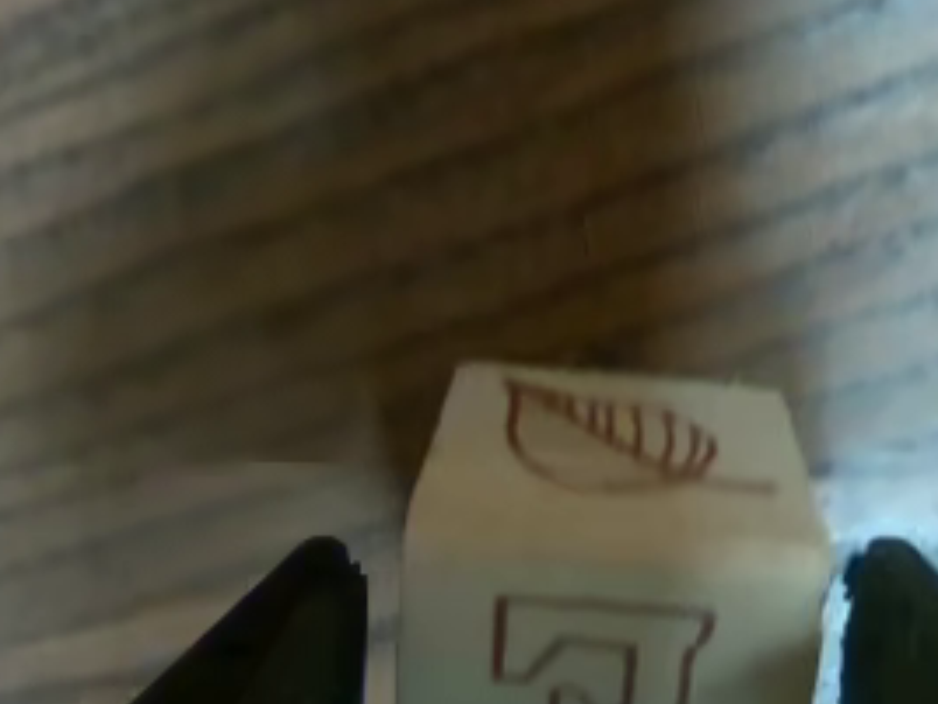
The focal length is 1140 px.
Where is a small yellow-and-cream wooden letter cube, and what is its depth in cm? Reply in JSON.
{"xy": [621, 551], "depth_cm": 8.1}
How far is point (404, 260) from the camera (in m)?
0.106
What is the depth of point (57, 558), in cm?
11.5
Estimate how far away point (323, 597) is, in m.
0.084
